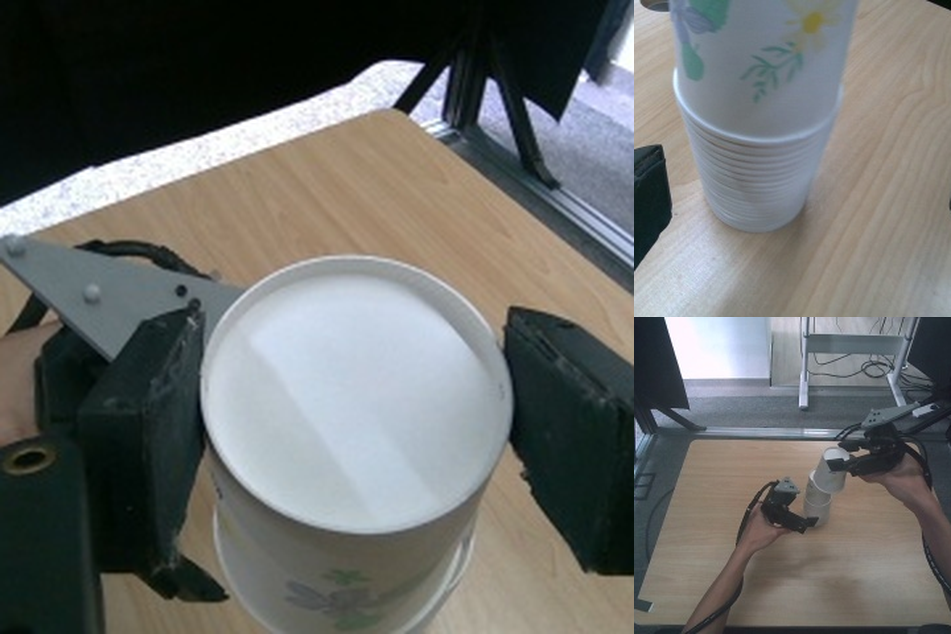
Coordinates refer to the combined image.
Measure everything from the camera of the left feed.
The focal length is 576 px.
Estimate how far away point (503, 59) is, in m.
1.430
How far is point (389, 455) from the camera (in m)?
0.086
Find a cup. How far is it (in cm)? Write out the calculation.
Position in the image: (352, 437)
Edges: (212, 445), (505, 445)
Size in the image = 505 - 212 = 293 px
True size ≈ 4.4 cm
Depth = focal length · true size / size in the image = 576 · 4.4 / 293 = 8.6 cm
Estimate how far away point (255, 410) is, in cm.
9.0
